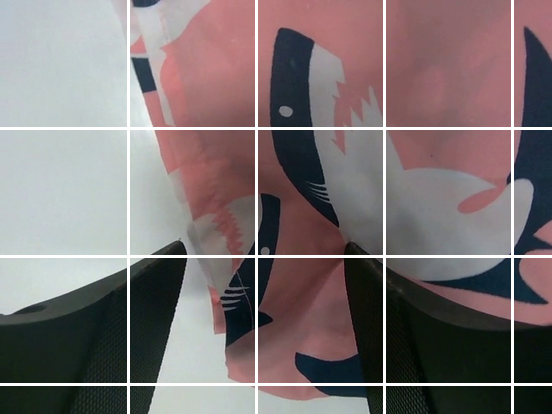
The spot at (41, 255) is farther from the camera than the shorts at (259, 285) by 28 mm.
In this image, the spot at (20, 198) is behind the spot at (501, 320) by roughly 85 mm.
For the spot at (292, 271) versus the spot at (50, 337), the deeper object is the spot at (292, 271).
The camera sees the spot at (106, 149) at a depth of 140 mm.
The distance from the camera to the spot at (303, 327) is 150 mm.
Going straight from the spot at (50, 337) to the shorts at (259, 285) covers 87 mm.
